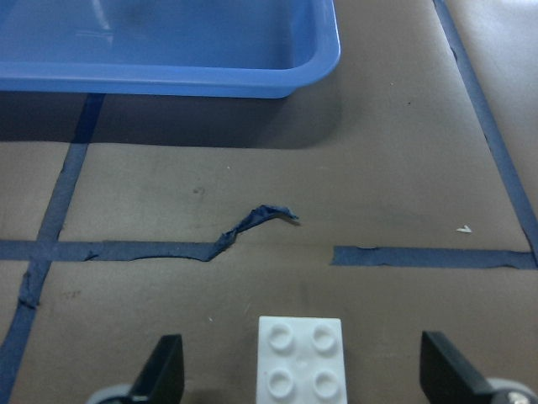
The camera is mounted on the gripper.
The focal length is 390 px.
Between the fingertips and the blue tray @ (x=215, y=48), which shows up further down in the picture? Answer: the fingertips
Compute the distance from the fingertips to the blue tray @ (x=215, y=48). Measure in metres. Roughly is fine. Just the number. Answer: 0.20
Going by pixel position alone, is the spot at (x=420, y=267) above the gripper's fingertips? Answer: yes
